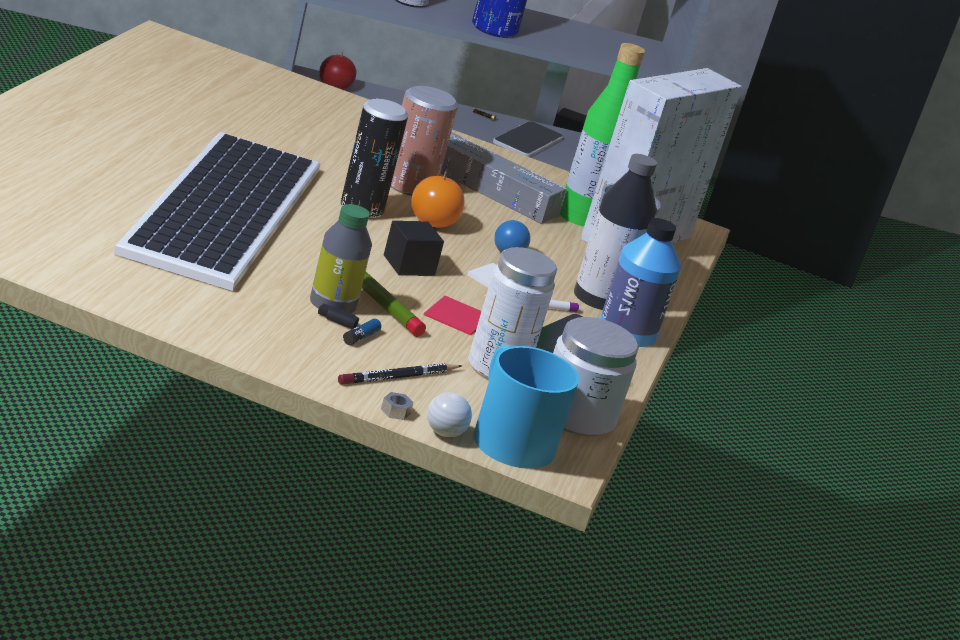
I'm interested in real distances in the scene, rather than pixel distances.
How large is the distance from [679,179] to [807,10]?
1763mm

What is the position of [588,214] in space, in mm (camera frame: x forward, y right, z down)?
(2131, 133, -129)

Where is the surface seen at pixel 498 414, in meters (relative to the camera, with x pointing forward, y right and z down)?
(1.632, 0.017, 0.089)

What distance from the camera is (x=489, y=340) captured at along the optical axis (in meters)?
1.760

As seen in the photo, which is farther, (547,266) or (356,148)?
(356,148)

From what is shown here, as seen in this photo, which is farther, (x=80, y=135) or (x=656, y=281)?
(x=80, y=135)

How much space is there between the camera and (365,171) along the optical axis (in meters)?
2.009

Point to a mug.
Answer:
(522,410)

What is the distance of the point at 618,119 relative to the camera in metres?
2.072

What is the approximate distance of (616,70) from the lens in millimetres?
2109

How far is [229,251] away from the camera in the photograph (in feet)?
6.056

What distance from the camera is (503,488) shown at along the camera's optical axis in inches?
64.53

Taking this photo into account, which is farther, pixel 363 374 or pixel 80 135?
pixel 80 135

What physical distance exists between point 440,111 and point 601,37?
104.2cm

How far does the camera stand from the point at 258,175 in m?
2.031

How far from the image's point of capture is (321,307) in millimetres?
1803

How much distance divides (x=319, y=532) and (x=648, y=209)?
93.8 centimetres

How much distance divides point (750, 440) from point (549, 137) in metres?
0.679

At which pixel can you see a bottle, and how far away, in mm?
[598, 136], 2129 mm
